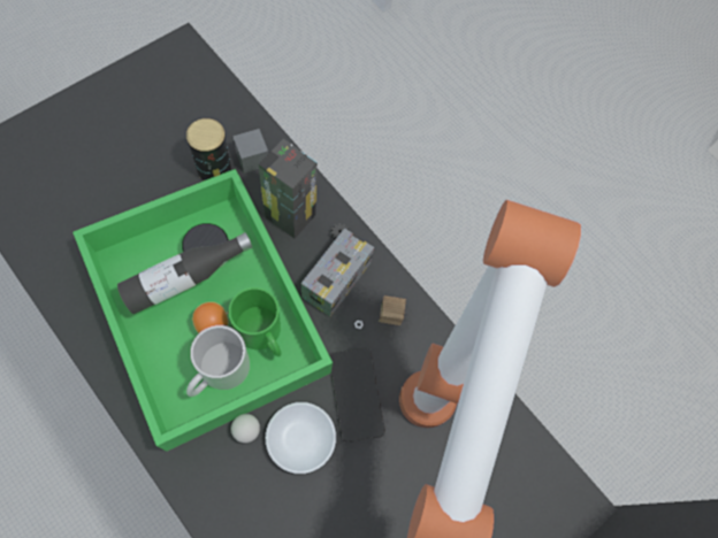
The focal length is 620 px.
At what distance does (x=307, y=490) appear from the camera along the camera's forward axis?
1003 mm

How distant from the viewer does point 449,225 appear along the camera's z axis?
2.135 m

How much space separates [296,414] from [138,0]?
2006 mm

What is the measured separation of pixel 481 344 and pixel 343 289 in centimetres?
44.1

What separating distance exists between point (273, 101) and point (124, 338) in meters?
1.450

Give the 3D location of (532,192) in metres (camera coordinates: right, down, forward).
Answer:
(0.606, -0.267, 2.213)

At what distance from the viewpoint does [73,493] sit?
5.618 ft

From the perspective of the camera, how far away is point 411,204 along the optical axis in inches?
84.89

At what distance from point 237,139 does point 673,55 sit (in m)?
2.056

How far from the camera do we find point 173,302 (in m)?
1.104

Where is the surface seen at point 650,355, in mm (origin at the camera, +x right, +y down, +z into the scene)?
(934, 280, 2012)

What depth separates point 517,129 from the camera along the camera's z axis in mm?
2311

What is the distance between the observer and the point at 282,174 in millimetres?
1009

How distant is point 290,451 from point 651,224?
1698mm

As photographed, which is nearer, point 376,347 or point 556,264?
point 556,264

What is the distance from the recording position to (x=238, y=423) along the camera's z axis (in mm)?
993

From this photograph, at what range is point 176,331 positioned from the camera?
1.084 metres

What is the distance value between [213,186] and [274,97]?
1248mm

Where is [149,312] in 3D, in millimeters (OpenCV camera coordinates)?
(-372, 77, 1093)
